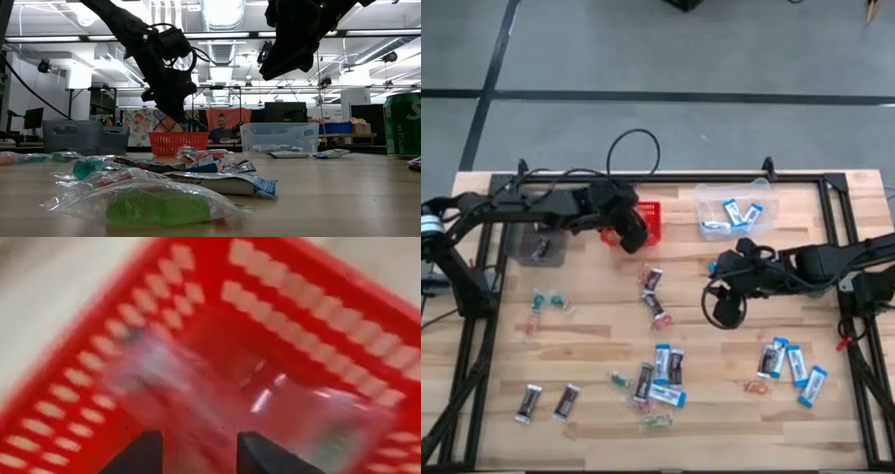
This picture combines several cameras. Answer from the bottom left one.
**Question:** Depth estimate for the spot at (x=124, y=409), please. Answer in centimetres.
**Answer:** 18.4 cm

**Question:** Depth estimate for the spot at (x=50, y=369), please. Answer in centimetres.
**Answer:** 14.6 cm

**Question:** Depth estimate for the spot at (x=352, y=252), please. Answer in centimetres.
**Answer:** 21.7 cm

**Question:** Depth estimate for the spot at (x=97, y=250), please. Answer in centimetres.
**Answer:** 22.0 cm

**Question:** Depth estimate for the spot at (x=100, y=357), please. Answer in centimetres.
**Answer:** 16.3 cm

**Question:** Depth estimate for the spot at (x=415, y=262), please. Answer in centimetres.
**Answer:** 21.5 cm

